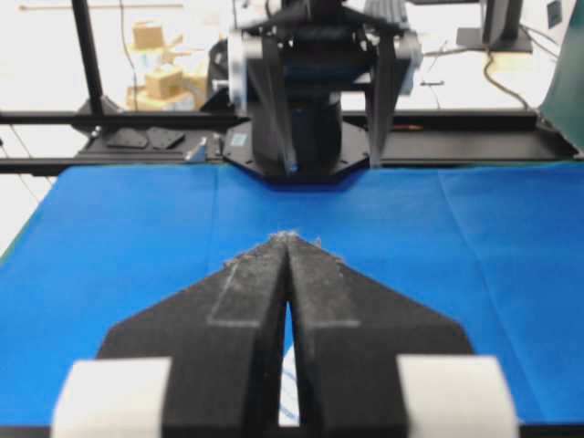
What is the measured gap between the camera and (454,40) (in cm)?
144.3

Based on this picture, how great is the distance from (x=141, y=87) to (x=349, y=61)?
2.731 metres

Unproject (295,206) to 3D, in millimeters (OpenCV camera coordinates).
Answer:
(8, -26, 709)

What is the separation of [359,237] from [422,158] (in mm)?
209

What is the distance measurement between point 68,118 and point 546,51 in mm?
1049

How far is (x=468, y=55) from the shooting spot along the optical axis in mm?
1352

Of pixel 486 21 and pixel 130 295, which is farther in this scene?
pixel 486 21

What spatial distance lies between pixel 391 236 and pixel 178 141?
38.3cm

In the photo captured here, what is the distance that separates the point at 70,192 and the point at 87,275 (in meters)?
0.180

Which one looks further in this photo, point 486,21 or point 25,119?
point 486,21

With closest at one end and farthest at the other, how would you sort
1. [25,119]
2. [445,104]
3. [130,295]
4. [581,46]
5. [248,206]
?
[130,295]
[248,206]
[581,46]
[25,119]
[445,104]

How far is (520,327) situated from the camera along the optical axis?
1.766ft

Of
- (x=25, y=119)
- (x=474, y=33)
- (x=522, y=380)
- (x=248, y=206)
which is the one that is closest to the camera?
(x=522, y=380)

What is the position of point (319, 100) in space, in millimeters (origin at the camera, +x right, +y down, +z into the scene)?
(39, -158, 734)

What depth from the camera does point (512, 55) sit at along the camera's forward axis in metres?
1.342

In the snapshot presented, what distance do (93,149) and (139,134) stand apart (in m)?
0.074

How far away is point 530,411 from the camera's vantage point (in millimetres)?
459

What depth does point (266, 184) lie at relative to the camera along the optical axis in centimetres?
75.1

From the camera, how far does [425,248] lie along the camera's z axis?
2.102 ft

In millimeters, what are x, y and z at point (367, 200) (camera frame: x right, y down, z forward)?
(96, -34, 722)

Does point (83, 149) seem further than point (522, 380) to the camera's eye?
Yes

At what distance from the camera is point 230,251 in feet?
2.082

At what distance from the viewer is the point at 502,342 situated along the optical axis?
52.2 centimetres
